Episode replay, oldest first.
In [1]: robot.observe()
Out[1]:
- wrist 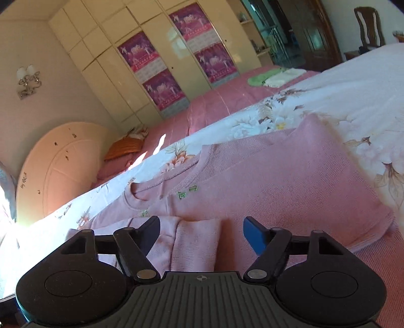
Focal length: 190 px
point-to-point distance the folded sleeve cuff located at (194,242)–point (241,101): 44.7 inches
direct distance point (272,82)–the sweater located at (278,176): 46.1 inches
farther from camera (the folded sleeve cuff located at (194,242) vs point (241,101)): point (241,101)
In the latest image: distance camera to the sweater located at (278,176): 8.6 inches
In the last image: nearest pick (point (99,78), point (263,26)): point (99,78)
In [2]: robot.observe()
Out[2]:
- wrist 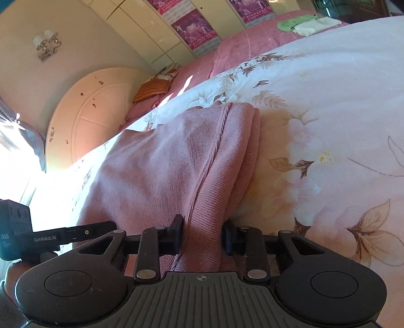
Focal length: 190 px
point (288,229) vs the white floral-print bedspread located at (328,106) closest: point (288,229)
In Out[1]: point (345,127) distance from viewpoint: 8.4 inches
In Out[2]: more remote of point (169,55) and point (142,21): point (169,55)
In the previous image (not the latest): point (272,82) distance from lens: 44.2 inches
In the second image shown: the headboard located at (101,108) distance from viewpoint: 56.6 inches
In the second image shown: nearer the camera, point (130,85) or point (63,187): point (63,187)
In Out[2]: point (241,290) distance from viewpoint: 2.0 inches
